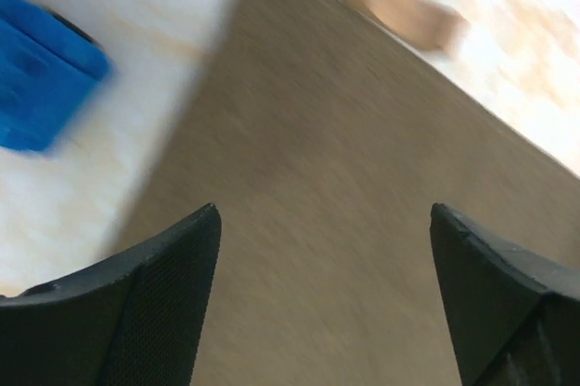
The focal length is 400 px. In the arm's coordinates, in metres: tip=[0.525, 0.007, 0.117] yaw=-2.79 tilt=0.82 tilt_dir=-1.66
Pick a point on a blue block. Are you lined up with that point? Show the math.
Blue block: at (15, 69)
Going straight down, the gripper lands at: (258, 173)
Gap right in the picture ≈ -0.108 m
Gap up in the picture ≈ 0.054 m
Picture right, in the arm's axes = (cos(yaw), sin(yaw)) = (cos(-2.79), sin(-2.79)) = (-0.939, -0.344)
Picture up, in the arm's axes = (-sin(yaw), cos(yaw)) = (0.344, -0.939)
Move = gap right × picture right + gap up × picture up = -0.108 × (-0.939, -0.344) + 0.054 × (0.344, -0.939) = (0.120, -0.014) m
Goal = tip + move = (0.525, 0.007) + (0.120, -0.014) = (0.645, -0.007) m
Distance to move = √(0.120² + (-0.014)²) = 0.121 m
Lined up (within 0.02 m)? 0.121 ≥ 0.02, so no
